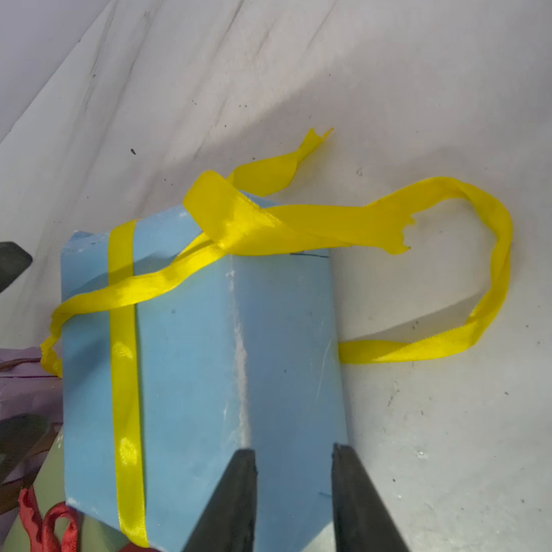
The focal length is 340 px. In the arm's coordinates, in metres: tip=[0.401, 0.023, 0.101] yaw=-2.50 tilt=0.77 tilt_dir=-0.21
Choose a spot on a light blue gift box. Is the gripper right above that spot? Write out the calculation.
Light blue gift box: at (236, 338)
Where the gripper would land: (385, 398)
Offset right in the picture ≈ -0.029 m
Offset up in the picture ≈ 0.032 m
Picture right, in the arm's axes = (cos(yaw), sin(yaw)) = (cos(-2.50), sin(-2.50)) = (-0.801, -0.598)
Picture up, in the arm's axes = (-sin(yaw), cos(yaw)) = (0.598, -0.801)
Move = offset right × picture right + offset up × picture up = -0.029 × (-0.801, -0.598) + 0.032 × (0.598, -0.801) = (0.042, -0.008) m
Goal = tip + move = (0.401, 0.023) + (0.042, -0.008) = (0.443, 0.015) m
Length of the move = √(0.042² + (-0.008)²) = 0.043 m
Lined up (within 0.02 m)? 0.043 ≥ 0.02, so no
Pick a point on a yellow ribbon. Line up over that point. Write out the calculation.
Yellow ribbon: at (243, 228)
Where the gripper would land: (385, 398)
Offset right in the picture ≈ -0.024 m
Offset up in the picture ≈ 0.067 m
Picture right, in the arm's axes = (cos(yaw), sin(yaw)) = (cos(-2.50), sin(-2.50)) = (-0.801, -0.598)
Picture up, in the arm's axes = (-sin(yaw), cos(yaw)) = (0.598, -0.801)
Move = offset right × picture right + offset up × picture up = -0.024 × (-0.801, -0.598) + 0.067 × (0.598, -0.801) = (0.059, -0.039) m
Goal = tip + move = (0.401, 0.023) + (0.059, -0.039) = (0.460, -0.016) m
Length of the move = √(0.059² + (-0.039)²) = 0.071 m
Lined up before moving (within 0.02 m)? 0.071 ≥ 0.02, so no
